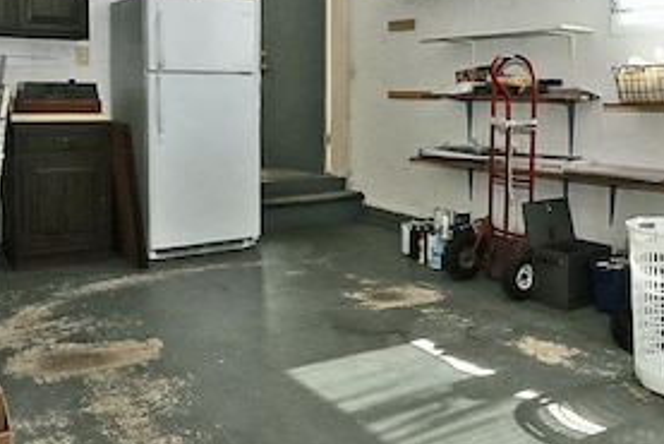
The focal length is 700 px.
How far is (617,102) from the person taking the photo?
12.7 ft

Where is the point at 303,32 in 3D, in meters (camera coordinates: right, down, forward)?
(-0.26, -1.81, 6.44)

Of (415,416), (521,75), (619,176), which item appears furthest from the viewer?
(521,75)

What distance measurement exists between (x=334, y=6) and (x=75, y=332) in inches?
150

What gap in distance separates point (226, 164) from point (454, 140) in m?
1.70

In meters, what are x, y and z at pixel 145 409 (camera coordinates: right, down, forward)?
(-0.68, 0.67, 2.72)

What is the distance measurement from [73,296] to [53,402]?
1380 millimetres

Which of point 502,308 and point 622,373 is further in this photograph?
point 502,308

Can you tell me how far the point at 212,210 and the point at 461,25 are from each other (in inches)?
88.7

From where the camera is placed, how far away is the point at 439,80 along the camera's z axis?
5246mm

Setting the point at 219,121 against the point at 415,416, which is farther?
the point at 219,121

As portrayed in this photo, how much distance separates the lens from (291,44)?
658cm

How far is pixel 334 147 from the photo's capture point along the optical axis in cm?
636

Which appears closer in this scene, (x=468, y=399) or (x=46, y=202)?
(x=468, y=399)

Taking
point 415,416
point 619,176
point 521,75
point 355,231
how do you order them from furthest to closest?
point 355,231
point 521,75
point 619,176
point 415,416

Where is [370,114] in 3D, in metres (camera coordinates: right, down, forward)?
(0.35, -0.96, 6.01)

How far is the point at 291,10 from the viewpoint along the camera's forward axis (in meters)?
6.52

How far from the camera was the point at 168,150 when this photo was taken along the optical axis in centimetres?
472

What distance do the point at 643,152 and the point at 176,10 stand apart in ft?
10.1

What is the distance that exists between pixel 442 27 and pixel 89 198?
2812 millimetres

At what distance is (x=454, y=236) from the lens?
437 cm

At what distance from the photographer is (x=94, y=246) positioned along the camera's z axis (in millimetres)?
4839

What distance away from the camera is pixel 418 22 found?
5.37m
